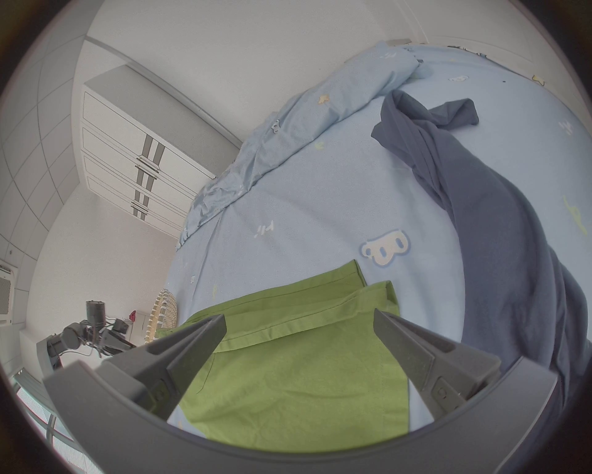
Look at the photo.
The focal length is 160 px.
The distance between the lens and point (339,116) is 0.32 meters.
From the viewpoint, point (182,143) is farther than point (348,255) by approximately 0.78 meters.
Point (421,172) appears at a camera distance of 0.13 meters.
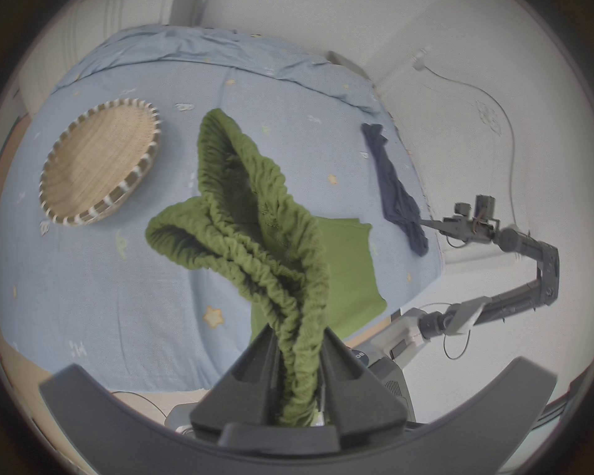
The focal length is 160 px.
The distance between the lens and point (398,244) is 0.52 meters.
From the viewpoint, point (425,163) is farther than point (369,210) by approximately 0.28 meters.
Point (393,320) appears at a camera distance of 0.45 meters.
